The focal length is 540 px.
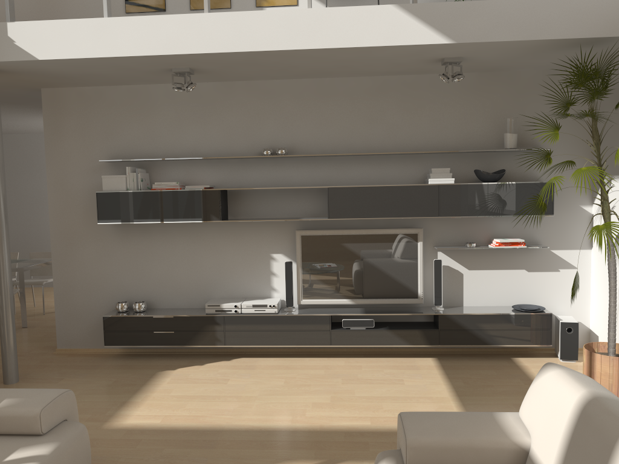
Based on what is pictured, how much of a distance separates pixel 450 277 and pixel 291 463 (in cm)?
267

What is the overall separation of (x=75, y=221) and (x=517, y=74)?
4.56 m

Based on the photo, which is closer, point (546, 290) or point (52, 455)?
point (52, 455)

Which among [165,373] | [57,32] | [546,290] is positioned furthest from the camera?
[546,290]

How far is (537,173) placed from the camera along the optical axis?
201 inches

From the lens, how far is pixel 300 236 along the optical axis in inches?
205

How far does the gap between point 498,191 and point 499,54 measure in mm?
1197

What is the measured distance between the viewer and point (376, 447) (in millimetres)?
3397

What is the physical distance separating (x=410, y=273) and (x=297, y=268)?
3.57 ft

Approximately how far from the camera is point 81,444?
2.82 m

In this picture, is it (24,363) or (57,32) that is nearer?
(57,32)

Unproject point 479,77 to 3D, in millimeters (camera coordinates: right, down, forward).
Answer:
(1605, -1463, 5057)

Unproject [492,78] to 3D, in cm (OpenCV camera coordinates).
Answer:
(172, -144, 505)

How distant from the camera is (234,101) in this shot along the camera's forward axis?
524 cm

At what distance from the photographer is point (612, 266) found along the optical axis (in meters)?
4.19

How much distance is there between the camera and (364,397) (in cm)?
421

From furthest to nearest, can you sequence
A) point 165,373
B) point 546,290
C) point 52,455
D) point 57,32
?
point 546,290 > point 165,373 > point 57,32 > point 52,455

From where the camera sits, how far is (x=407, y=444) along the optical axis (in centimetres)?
229

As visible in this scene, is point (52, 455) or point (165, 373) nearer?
point (52, 455)

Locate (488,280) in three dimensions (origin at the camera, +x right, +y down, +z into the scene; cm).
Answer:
(174, 47, 521)

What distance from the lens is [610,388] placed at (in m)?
4.12

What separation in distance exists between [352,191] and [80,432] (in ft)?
9.84

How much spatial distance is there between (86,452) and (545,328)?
3.94 m
